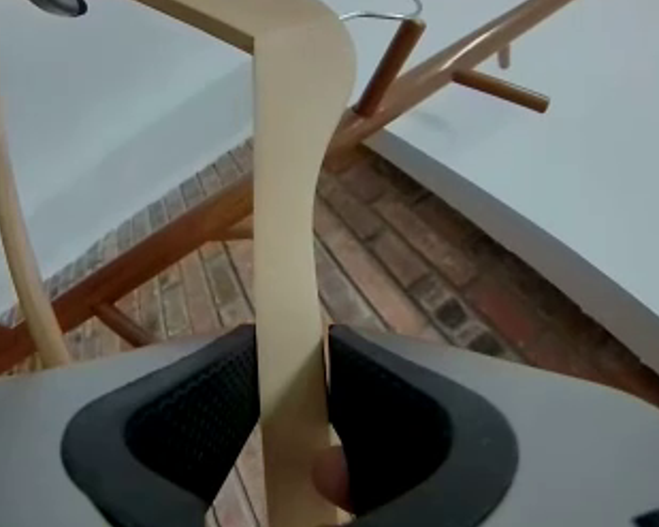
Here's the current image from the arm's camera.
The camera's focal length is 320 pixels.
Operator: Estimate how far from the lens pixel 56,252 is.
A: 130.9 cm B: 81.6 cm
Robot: B
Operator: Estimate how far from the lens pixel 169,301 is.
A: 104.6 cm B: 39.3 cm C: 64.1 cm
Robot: C
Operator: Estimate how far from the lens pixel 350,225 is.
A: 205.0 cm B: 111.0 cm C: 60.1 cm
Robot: C
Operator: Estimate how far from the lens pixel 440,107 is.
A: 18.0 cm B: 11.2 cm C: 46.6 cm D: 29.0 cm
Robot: C
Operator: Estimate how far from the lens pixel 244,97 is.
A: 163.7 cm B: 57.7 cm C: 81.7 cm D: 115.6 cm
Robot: C
